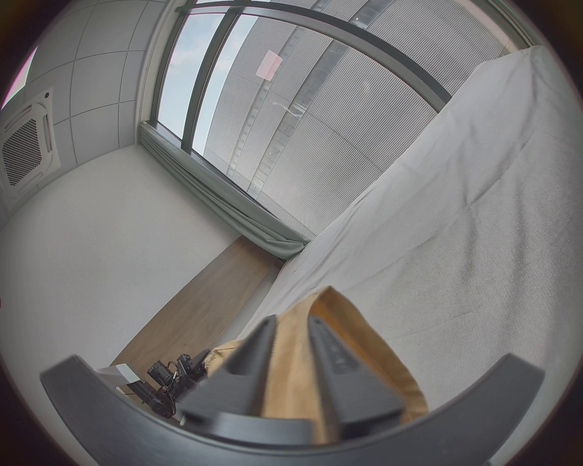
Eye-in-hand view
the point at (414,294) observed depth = 17.7 cm
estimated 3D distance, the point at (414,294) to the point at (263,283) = 119.2 cm
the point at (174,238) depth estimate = 108.9 cm
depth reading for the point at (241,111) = 102.0 cm
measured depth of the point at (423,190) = 30.8 cm
